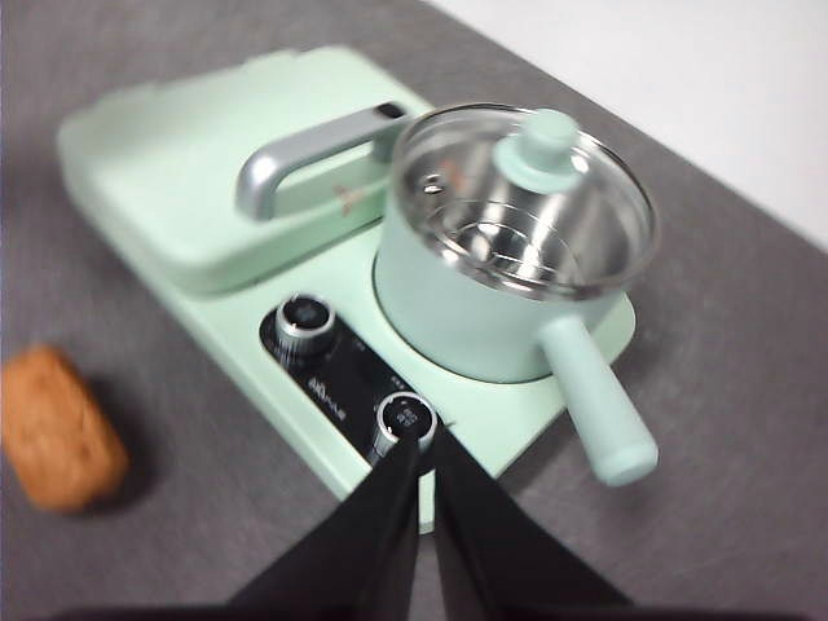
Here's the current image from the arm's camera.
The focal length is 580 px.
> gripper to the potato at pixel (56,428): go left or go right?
The answer is left.
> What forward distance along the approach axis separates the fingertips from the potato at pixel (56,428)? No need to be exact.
Roughly 6 inches ahead of the tips.
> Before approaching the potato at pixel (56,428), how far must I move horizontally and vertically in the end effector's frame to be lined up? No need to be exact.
It's 7 inches left and 4 inches down in the gripper's frame.
